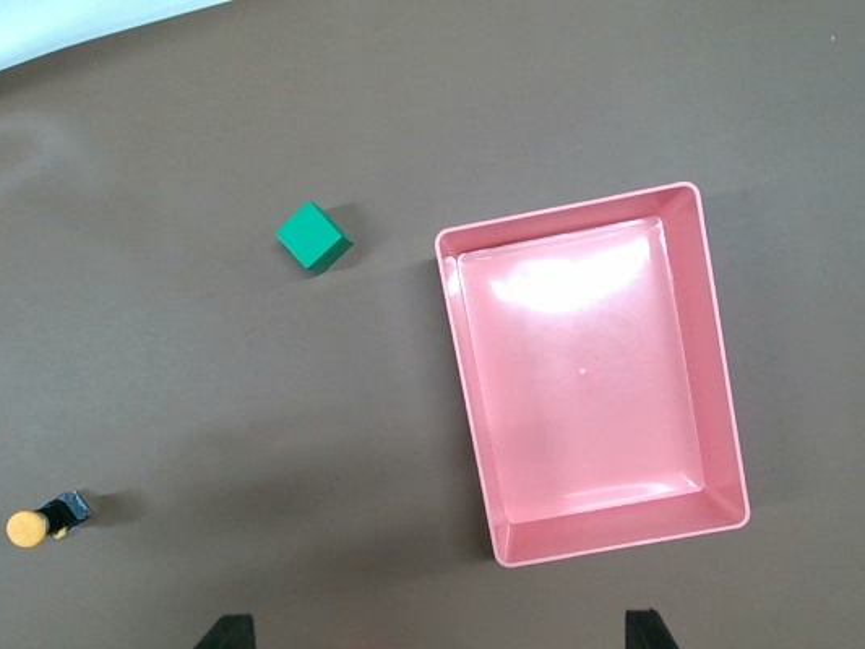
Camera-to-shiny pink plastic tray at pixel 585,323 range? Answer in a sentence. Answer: The shiny pink plastic tray at pixel 585,323 is at a depth of 26.2 inches.
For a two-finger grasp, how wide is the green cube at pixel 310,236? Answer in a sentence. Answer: The physical width of the green cube at pixel 310,236 comes out to 2.2 inches.
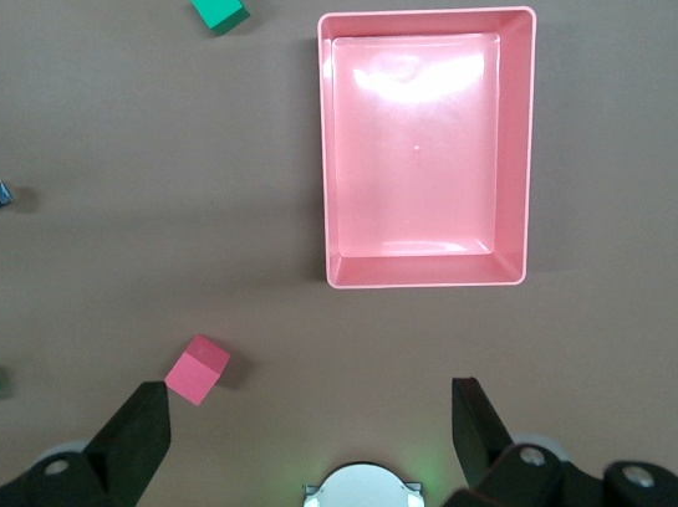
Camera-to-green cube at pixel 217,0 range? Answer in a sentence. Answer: The green cube at pixel 217,0 is at a depth of 22.6 inches.
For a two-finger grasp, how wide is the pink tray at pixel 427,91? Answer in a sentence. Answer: The physical width of the pink tray at pixel 427,91 comes out to 10.0 inches.
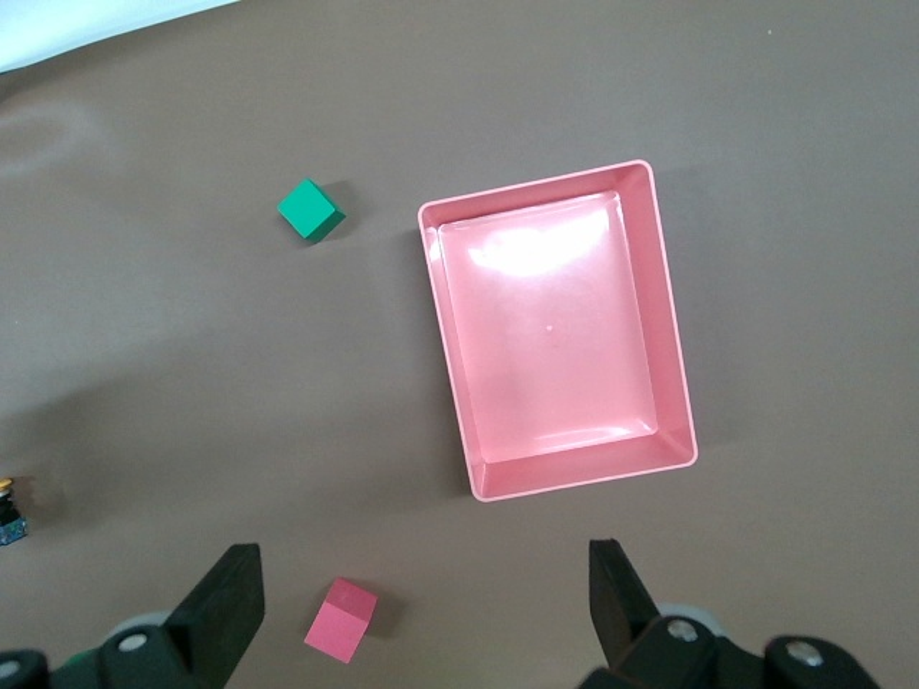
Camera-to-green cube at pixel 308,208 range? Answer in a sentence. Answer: The green cube at pixel 308,208 is at a depth of 24.4 inches.
